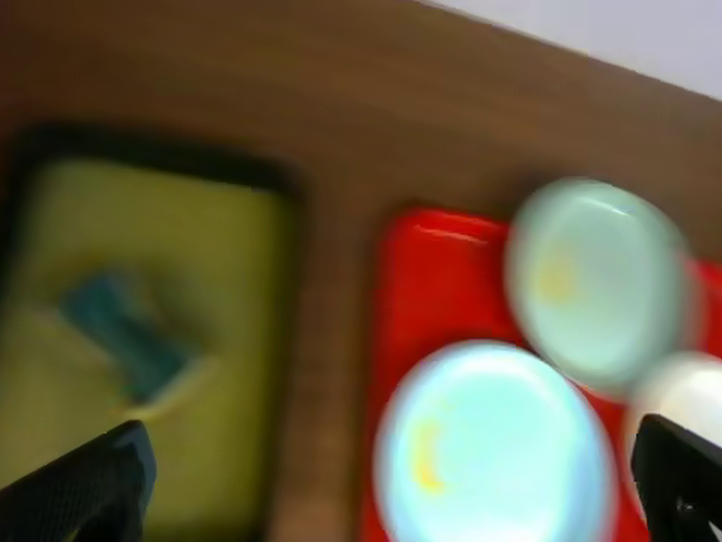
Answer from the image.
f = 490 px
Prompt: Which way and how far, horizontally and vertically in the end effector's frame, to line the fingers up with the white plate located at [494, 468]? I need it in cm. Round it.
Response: 7 centimetres to the right, 23 centimetres down

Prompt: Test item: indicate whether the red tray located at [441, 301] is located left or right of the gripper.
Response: right

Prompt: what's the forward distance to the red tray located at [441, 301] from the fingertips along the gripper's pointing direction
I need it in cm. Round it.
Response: approximately 28 centimetres

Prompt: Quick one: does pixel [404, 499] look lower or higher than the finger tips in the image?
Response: lower

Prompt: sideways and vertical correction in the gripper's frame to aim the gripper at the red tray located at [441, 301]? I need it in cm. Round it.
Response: 4 centimetres to the right, 13 centimetres down

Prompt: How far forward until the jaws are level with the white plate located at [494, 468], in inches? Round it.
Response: approximately 8 inches

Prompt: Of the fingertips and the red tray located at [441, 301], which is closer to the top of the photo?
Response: the red tray located at [441, 301]

